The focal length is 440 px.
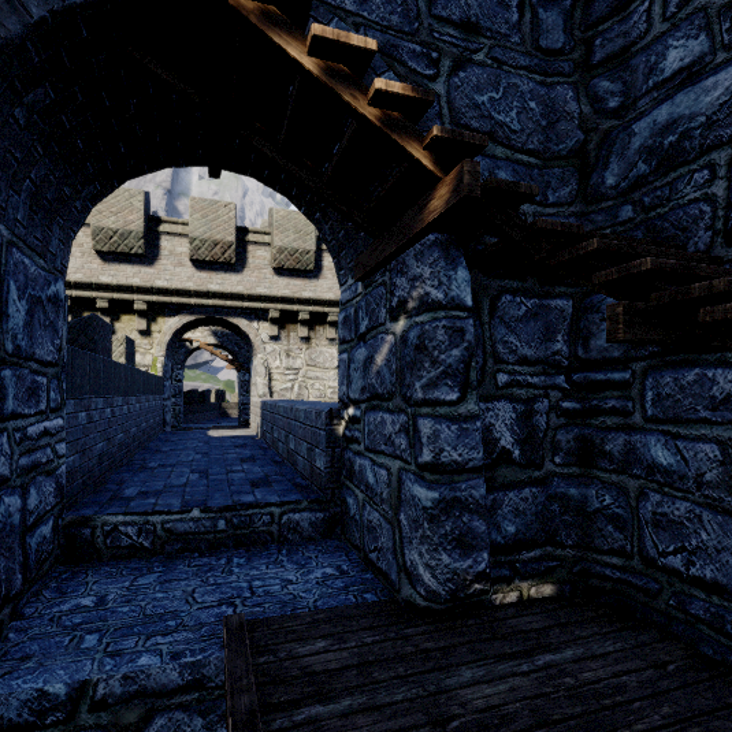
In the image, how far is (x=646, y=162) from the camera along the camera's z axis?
3.37 meters

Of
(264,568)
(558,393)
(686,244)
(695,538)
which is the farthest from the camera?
(264,568)

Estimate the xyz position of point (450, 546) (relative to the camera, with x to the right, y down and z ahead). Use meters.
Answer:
(0.59, 1.27, 3.01)

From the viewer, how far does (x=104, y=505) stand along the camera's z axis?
458cm

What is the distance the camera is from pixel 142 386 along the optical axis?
9289mm

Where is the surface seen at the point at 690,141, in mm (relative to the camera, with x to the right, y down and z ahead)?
(2160, -1483, 3082)

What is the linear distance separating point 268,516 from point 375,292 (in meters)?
2.66

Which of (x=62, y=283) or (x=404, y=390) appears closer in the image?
(x=404, y=390)

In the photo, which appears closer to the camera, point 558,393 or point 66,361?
point 558,393

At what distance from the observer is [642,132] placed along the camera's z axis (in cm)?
342

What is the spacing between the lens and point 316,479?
5.28 meters

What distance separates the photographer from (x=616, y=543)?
339 cm

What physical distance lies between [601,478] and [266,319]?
1260 cm

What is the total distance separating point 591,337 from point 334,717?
3210 mm

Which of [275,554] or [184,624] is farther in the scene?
[275,554]

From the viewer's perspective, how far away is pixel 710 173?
116 inches

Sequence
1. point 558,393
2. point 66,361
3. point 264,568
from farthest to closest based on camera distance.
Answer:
point 66,361, point 264,568, point 558,393

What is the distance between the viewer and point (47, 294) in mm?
3772

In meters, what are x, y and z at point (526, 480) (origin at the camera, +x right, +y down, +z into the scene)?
(1.30, 0.95, 3.54)

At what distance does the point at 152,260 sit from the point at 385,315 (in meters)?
11.8

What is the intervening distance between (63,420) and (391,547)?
11.0 ft

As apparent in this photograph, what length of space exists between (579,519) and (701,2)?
12.1 ft

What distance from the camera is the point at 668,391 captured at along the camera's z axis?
3108 millimetres
